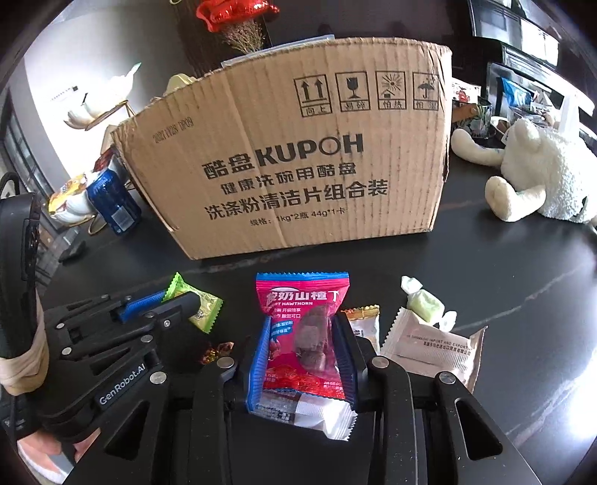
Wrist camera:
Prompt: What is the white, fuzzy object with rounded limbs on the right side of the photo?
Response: It appears to be a white plush toy.

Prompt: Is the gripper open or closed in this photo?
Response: The gripper is open, with its two jaws spread apart.

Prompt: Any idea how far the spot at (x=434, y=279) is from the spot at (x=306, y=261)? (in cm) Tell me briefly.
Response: 10.4 centimetres

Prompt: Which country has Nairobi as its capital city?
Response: Nairobi is the capital city of Kenya.

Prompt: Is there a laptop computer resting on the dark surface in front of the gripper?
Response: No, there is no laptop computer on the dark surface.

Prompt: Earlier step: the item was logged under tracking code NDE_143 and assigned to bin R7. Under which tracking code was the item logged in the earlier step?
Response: Tracking code NDE_143.

